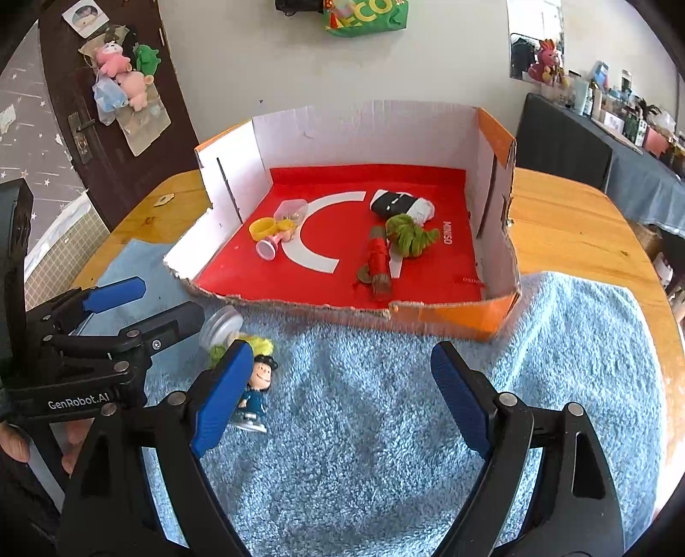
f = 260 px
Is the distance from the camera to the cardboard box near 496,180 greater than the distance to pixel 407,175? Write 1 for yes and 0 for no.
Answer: 0
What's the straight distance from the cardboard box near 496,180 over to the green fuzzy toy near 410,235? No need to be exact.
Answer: 0.09 metres
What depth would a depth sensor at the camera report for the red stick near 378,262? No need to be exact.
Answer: 0.20 metres
